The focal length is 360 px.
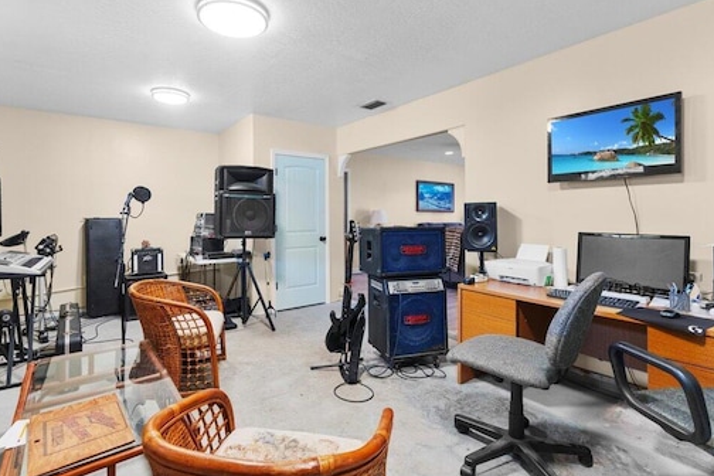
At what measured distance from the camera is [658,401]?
55.8 inches

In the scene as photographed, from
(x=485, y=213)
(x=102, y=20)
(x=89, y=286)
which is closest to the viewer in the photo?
(x=102, y=20)

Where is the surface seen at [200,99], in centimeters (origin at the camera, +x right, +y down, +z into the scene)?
(-164, -145, 358)

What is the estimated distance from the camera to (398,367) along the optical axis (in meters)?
2.82

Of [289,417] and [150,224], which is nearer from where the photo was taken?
[289,417]

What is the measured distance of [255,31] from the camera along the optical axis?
209 cm

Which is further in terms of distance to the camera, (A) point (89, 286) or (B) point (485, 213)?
(A) point (89, 286)

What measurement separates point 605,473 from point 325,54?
2964 millimetres

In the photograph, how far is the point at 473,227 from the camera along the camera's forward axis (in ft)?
9.45

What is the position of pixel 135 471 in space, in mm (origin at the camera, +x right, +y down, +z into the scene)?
(-1035, 1074, 1692)

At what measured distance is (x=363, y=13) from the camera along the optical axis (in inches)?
82.5

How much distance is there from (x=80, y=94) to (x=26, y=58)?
0.82 metres

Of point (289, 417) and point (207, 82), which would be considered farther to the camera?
point (207, 82)

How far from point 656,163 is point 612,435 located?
160 centimetres

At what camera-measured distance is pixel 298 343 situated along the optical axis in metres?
3.35

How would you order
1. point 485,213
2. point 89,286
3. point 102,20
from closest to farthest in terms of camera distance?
point 102,20
point 485,213
point 89,286

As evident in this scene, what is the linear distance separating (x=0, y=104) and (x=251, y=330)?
11.8ft

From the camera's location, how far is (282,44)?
246 centimetres

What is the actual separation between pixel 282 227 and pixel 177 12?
2.68 m

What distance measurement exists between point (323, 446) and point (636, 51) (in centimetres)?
289

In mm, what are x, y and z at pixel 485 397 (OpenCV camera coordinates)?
(818, 1014, 2413)

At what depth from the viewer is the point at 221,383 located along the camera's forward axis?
2551 millimetres

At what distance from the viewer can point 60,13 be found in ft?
6.47
